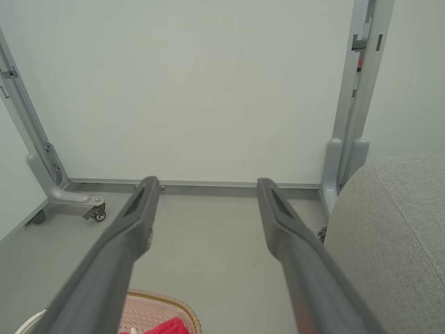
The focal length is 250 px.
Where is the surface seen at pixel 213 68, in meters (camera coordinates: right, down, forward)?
(-0.023, -0.253, 0.629)

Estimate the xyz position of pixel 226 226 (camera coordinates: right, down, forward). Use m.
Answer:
(0.011, 0.178, 0.753)

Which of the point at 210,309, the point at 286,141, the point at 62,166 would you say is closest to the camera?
the point at 210,309

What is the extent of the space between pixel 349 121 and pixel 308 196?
10.84 inches

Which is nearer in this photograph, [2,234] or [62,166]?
[2,234]

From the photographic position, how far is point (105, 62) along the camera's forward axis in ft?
2.104

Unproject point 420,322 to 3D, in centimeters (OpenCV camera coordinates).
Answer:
(18.8, 14.7, 24.1)

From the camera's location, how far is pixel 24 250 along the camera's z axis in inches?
27.23

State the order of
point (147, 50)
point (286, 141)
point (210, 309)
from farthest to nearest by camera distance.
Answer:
1. point (286, 141)
2. point (147, 50)
3. point (210, 309)

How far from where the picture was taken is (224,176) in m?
0.806

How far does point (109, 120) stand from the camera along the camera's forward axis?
28.96 inches

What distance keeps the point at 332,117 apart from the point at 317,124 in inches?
1.53

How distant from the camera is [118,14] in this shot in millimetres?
577

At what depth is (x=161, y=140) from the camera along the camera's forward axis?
757 millimetres

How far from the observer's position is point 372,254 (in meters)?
0.330

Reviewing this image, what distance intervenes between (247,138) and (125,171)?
17.41 inches

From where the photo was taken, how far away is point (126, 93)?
2.248 feet

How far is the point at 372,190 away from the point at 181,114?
1.644 ft

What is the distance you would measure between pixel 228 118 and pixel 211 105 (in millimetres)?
63

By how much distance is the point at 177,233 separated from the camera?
28.91 inches

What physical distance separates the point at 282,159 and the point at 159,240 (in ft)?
1.420
